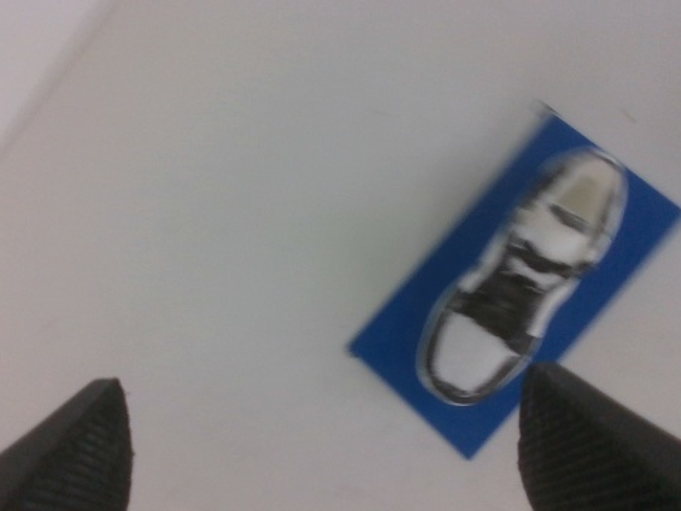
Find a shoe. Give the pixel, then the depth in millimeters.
(515,277), 337 mm
